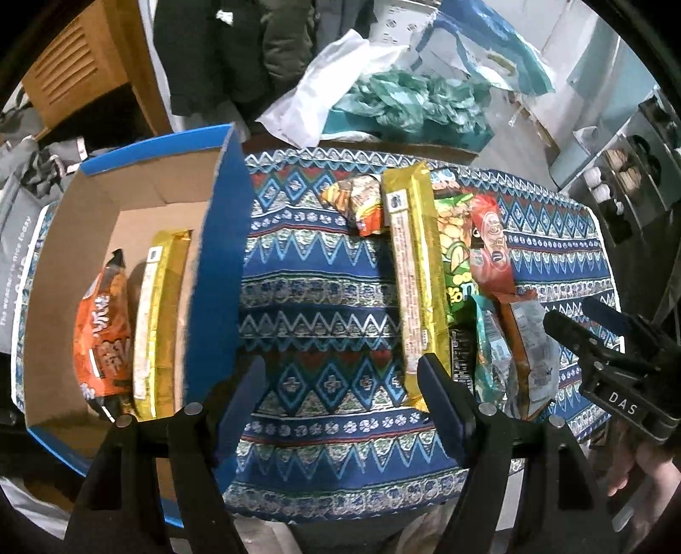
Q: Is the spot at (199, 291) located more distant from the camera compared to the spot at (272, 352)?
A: Nope.
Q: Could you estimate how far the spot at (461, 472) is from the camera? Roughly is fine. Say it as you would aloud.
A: Nineteen centimetres.
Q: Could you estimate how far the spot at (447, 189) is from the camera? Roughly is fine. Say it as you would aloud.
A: Twenty-six centimetres.
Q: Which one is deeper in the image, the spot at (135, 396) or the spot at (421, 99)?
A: The spot at (421, 99).
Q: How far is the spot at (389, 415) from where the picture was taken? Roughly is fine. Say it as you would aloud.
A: Twenty-two centimetres.
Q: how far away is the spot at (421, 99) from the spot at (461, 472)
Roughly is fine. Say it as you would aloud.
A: Fifty centimetres.
